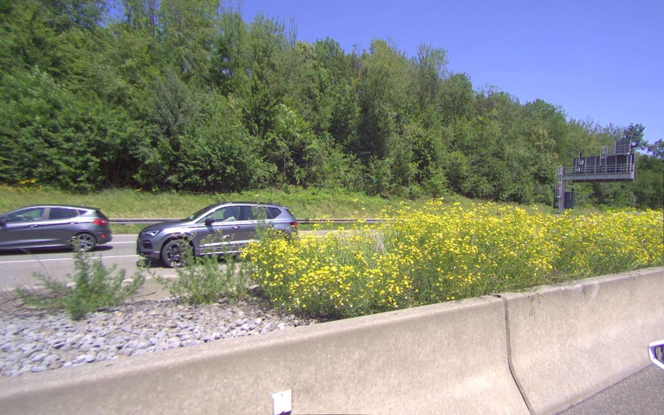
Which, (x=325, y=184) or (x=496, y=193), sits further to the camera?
(x=496, y=193)

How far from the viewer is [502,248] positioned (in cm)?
289

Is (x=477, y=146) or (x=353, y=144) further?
(x=477, y=146)

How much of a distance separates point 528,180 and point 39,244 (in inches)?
2375

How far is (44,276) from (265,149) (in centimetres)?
2657

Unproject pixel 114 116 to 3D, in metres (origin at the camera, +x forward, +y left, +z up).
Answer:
(24.14, 15.60, 6.41)

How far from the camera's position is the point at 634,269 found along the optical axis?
3.85 meters

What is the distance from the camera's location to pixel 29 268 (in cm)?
745

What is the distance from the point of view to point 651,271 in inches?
156

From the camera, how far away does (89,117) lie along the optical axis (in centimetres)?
2298

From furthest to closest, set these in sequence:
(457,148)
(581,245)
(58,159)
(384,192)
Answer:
1. (457,148)
2. (384,192)
3. (58,159)
4. (581,245)

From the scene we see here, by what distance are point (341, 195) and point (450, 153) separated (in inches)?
884

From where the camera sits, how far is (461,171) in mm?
46231

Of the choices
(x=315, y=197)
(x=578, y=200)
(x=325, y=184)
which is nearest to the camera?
(x=315, y=197)

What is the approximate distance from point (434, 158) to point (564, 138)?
127 feet

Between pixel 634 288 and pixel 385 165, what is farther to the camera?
pixel 385 165

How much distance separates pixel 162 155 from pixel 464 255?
26.8 metres

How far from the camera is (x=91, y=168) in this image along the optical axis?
2282 centimetres

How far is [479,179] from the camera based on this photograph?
158 ft

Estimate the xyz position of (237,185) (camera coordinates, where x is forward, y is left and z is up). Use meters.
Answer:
(28.19, 8.06, 1.96)

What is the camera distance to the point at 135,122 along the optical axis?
80.8 feet

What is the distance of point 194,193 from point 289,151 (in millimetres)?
13967

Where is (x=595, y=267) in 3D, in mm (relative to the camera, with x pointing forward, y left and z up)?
(3686, -2824, -593)
